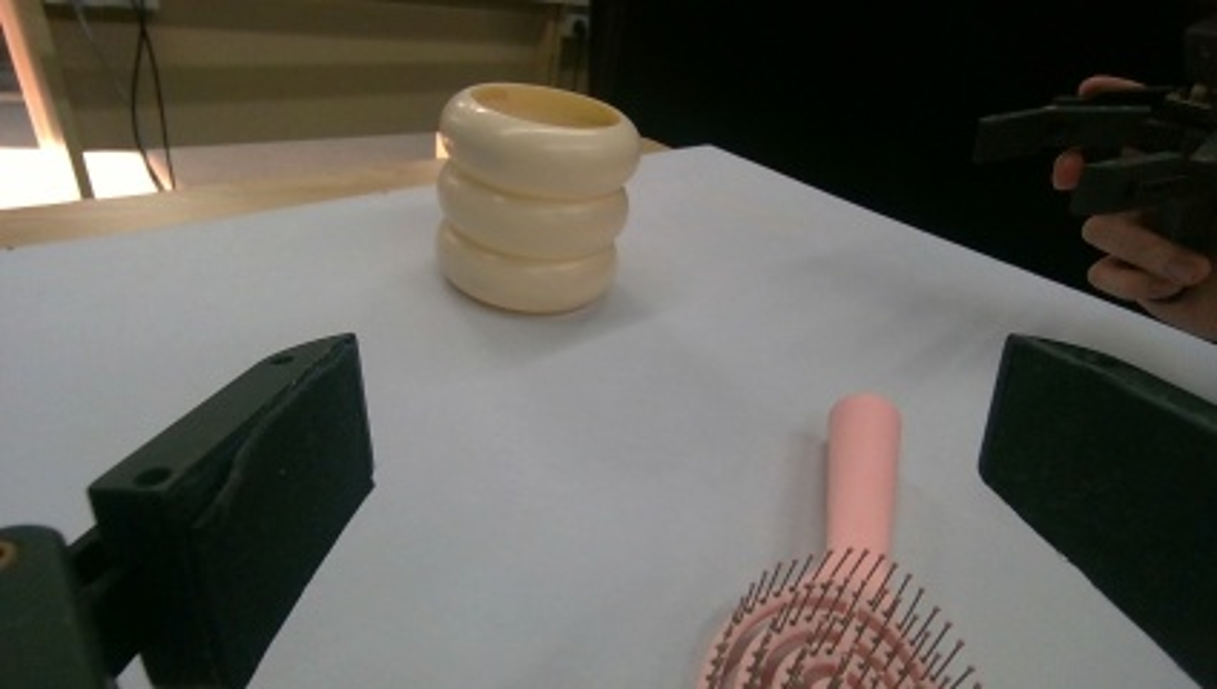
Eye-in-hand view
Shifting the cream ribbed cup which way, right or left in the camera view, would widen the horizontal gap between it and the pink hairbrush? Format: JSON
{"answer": "left"}
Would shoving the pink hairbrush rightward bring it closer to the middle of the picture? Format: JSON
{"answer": "no"}
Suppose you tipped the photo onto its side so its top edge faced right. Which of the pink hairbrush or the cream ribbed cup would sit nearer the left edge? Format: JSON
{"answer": "the pink hairbrush"}
